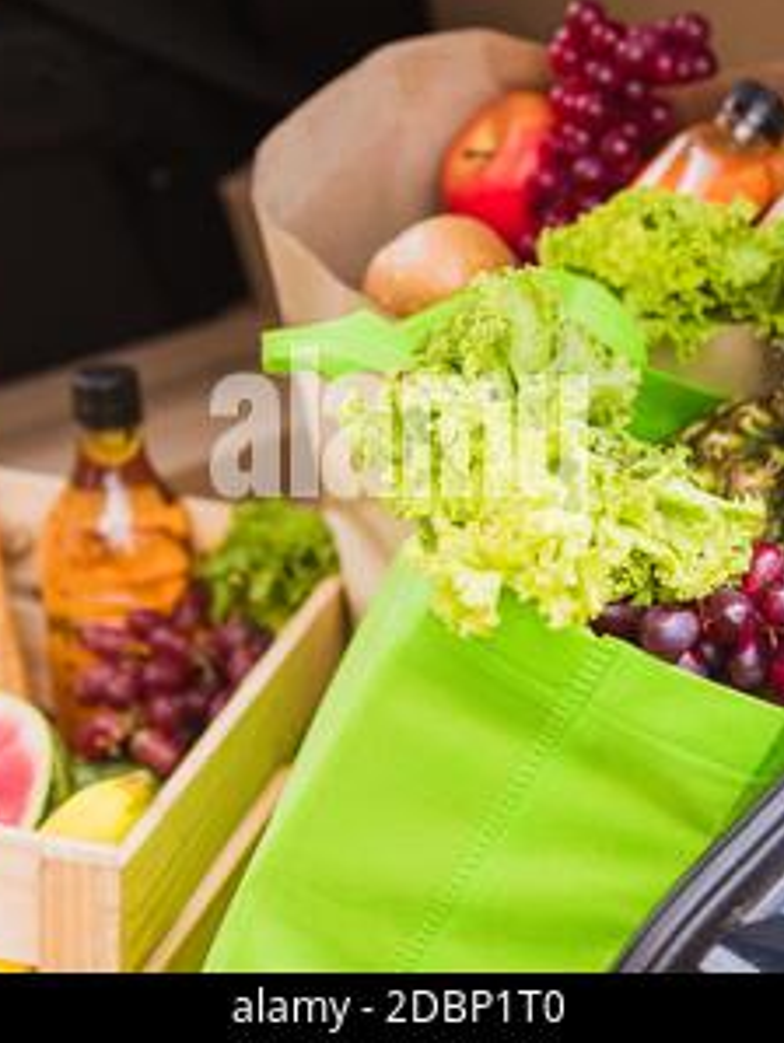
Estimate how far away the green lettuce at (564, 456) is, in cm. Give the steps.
Opposite edges: (439, 303), (696, 599)
Real span ≈ 19.6 cm
Span in pixels = sqrt((696 - 439)^2 + (599 - 303)^2) = 392 px
Focal length ≈ 4330 px
Distance = focal length * real span / span in pixels = 4330 * 19.6 / 392 = 216.5 cm
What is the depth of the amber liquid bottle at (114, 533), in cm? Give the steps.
Opposite edges: (86, 364), (86, 752)
Real span ≈ 23.5 cm
Span in pixels = 752 - 364 = 388 px
Distance = focal length * real span / span in pixels = 4330 * 23.5 / 388 = 262.3 cm
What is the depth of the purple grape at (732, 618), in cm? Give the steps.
Opposite edges: (728, 589), (728, 647)
Real span ≈ 2.9 cm
Span in pixels = 647 - 589 = 58 px
Distance = focal length * real span / span in pixels = 4330 * 2.9 / 58 = 216.5 cm
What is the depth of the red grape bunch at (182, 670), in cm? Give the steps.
Opposite edges: (204, 590), (79, 757)
Real span ≈ 12.4 cm
Span in pixels = sqrt((204 - 79)^2 + (757 - 590)^2) = 209 px
Distance = focal length * real span / span in pixels = 4330 * 12.4 / 209 = 256.9 cm
